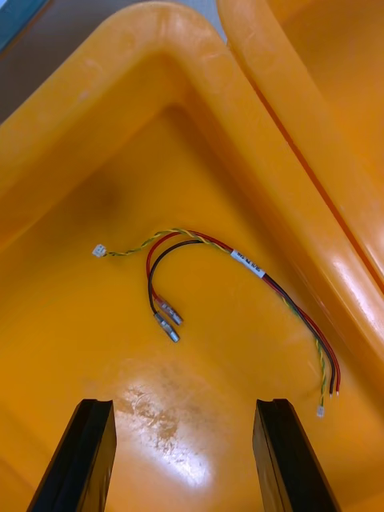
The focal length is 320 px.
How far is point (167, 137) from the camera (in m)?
0.17
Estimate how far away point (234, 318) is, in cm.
19.8
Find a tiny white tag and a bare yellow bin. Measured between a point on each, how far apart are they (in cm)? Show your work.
Tiny white tag: at (235, 254), depth ≈ 18.4 cm
Bare yellow bin: at (147, 120), depth ≈ 16.7 cm
Gap in the image plane ≈ 8.7 cm
Depth gap = 18.4 - 16.7 = 1.7 cm
Total distance = √(gap in the image plane² + depth gap²) = √(8.7² + 1.7²) = 8.9 cm
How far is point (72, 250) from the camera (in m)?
0.19
